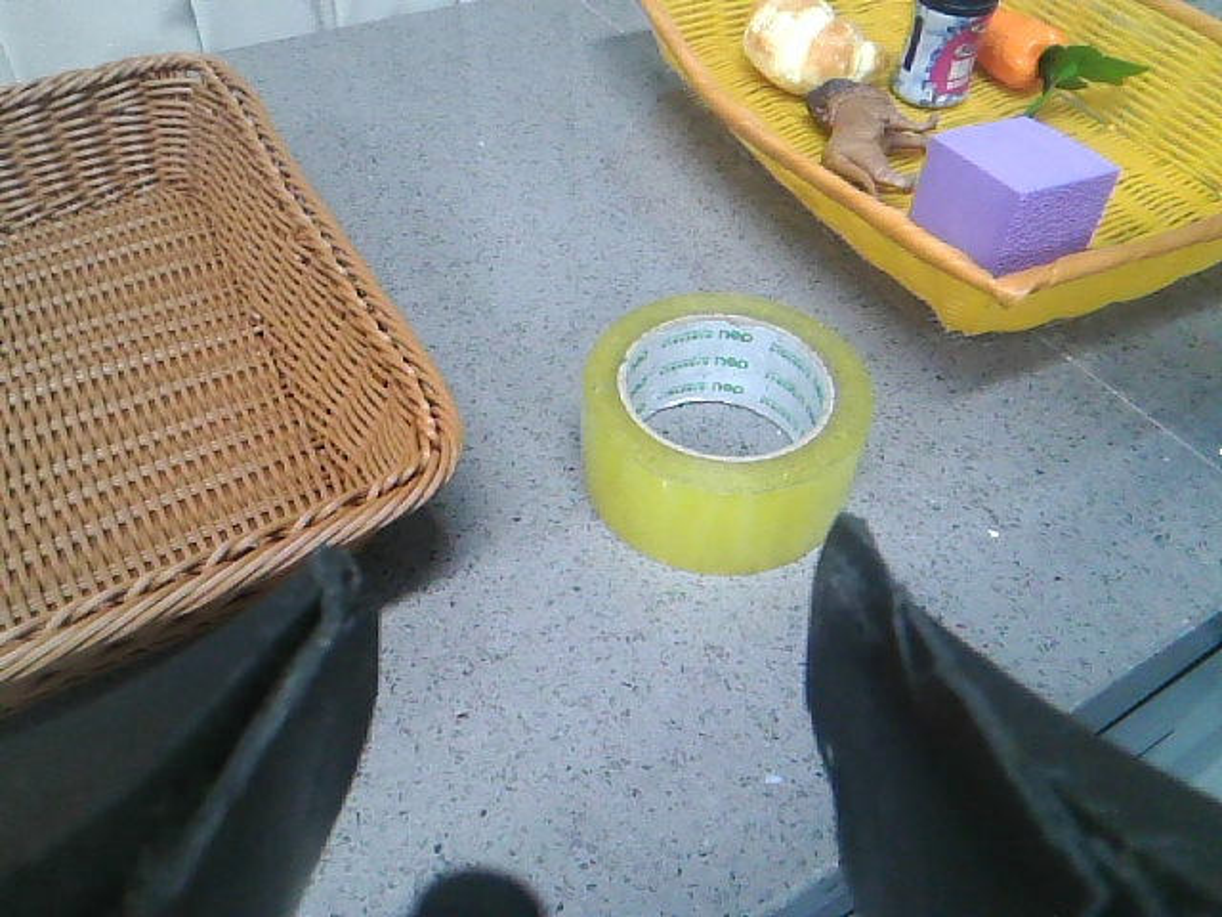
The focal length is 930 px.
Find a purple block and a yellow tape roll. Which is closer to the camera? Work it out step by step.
Purple block: pixel (1012, 191), depth ≈ 40.0 cm
Yellow tape roll: pixel (707, 514), depth ≈ 32.7 cm
Comparison: 32.7 < 40.0
Closer: yellow tape roll
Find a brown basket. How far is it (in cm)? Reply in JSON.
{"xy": [226, 405], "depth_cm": 38.6}
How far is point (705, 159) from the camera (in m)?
0.56
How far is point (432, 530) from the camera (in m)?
0.36
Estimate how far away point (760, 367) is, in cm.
39.3
